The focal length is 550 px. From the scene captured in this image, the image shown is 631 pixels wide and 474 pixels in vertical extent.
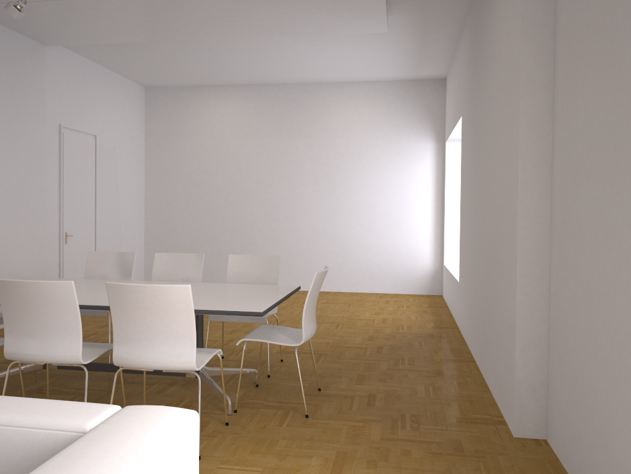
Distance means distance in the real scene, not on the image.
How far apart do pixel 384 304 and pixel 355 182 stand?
87.6 inches

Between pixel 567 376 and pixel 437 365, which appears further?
pixel 437 365

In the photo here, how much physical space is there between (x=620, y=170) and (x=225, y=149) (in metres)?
7.87

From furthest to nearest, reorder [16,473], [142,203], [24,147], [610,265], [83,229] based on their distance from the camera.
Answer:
1. [142,203]
2. [83,229]
3. [24,147]
4. [610,265]
5. [16,473]

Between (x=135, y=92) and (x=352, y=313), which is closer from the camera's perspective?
(x=352, y=313)

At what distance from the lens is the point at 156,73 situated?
865 centimetres

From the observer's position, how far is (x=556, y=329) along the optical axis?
3003 mm

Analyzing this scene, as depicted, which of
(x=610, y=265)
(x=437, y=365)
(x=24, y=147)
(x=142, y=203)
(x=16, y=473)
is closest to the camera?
(x=16, y=473)

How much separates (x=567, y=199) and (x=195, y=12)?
421 centimetres

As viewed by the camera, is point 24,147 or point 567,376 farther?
point 24,147

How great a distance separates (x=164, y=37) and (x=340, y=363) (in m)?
4.22

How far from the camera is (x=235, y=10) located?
216 inches

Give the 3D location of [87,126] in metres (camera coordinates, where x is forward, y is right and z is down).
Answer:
(7.90, -3.30, -1.43)

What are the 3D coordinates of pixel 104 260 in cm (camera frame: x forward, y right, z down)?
(509, -197, 33)

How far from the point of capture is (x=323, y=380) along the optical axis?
427 centimetres

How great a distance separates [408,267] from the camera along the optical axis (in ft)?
29.5

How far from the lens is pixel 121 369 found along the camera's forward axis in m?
3.02

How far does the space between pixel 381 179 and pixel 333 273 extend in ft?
5.77

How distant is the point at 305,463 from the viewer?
2.84 metres

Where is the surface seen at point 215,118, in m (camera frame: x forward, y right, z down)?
(9.46, -1.72, -1.85)

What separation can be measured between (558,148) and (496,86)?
111cm

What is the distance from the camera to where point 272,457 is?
2916 mm

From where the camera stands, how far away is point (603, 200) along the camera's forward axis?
2.33m
